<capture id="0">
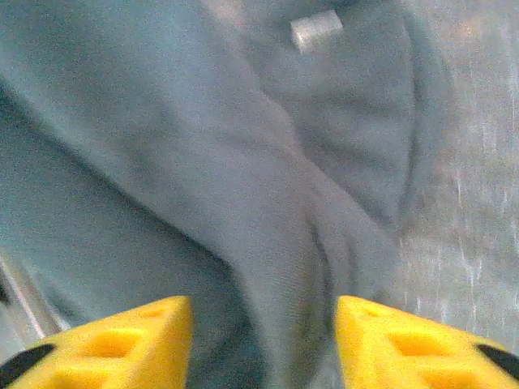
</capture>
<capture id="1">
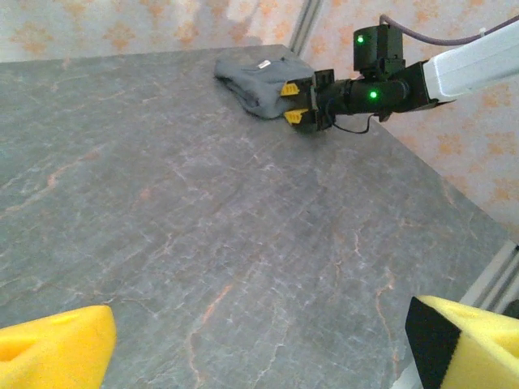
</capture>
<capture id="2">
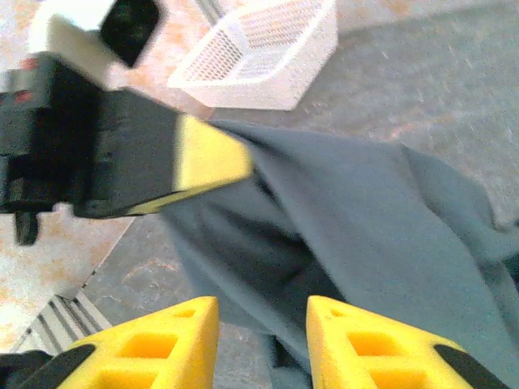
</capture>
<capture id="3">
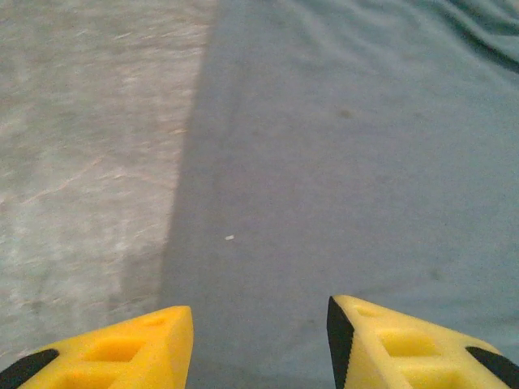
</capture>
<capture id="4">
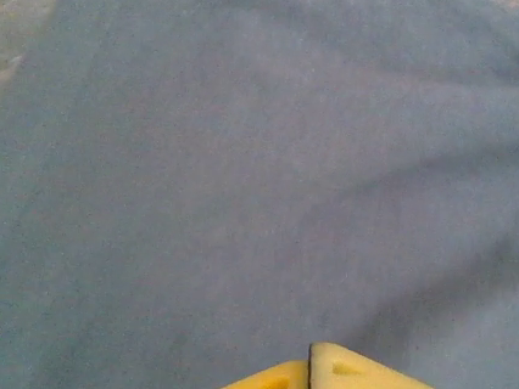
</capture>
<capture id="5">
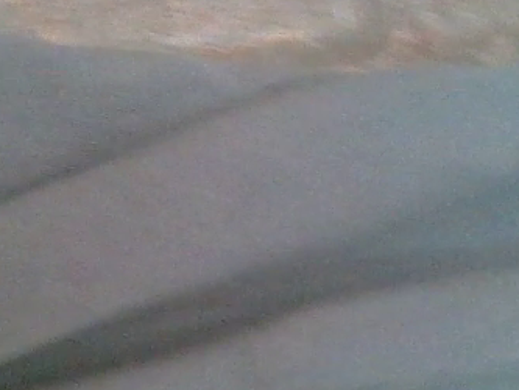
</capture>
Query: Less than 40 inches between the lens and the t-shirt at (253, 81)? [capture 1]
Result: yep
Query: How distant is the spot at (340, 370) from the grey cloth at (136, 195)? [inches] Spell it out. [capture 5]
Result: three inches
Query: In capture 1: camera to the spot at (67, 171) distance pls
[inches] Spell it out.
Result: sixteen inches
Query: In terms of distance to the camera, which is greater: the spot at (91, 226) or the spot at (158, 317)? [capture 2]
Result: the spot at (91, 226)
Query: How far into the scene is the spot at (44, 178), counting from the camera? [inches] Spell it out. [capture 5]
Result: six inches
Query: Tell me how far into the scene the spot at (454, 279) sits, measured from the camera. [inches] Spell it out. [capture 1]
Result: nineteen inches
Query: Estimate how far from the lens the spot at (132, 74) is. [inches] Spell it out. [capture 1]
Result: twenty-three inches
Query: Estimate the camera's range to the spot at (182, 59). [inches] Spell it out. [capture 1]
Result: twenty-seven inches
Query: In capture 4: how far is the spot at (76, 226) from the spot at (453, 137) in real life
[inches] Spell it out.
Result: six inches
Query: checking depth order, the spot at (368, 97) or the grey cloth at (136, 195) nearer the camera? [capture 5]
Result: the grey cloth at (136, 195)
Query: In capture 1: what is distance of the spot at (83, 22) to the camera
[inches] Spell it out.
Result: twenty-one inches
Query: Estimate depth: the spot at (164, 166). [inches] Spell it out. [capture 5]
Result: six inches
